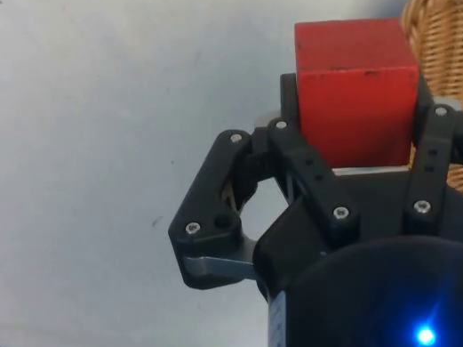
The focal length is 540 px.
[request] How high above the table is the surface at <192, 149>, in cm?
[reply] Its height is 0.0 cm.
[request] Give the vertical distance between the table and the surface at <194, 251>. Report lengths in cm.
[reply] Its height is 27.0 cm.
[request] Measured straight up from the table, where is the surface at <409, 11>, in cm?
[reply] Its height is 6.1 cm.
